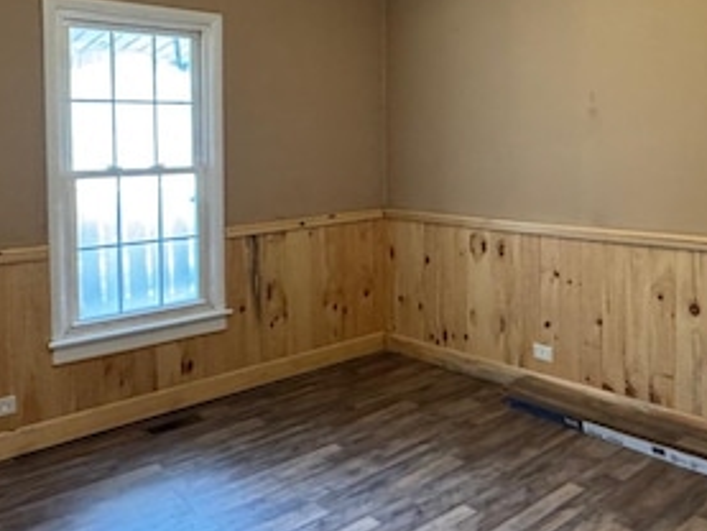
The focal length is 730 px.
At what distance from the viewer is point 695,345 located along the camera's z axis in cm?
333

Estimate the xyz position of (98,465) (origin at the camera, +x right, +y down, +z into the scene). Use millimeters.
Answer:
(-1107, 865, 3657)

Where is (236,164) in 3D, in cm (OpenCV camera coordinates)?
(-65, -61, 434)

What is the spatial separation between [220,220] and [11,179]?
1069mm

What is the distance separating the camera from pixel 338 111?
4.71m

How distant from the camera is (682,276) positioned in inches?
131

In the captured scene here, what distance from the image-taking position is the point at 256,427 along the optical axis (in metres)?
3.95

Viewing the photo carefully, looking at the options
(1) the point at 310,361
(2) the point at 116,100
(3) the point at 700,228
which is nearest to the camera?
(3) the point at 700,228

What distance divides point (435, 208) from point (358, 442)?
1.66 m

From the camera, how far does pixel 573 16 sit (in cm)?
363

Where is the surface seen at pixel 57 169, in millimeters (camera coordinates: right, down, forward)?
(-1396, -492, 3761)

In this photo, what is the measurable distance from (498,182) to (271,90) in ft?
4.80

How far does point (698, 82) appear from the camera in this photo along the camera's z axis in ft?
10.3

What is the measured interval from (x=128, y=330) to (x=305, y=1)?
2146 millimetres

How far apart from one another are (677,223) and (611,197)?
0.39 meters

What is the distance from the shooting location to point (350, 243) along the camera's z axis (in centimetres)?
491

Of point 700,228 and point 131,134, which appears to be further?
point 131,134

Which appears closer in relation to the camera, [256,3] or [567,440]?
[567,440]

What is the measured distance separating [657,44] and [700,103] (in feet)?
1.22

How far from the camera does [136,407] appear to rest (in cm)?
416

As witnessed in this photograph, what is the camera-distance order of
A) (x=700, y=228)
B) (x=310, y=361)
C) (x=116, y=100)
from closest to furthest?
(x=700, y=228) → (x=116, y=100) → (x=310, y=361)

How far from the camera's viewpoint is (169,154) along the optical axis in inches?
163
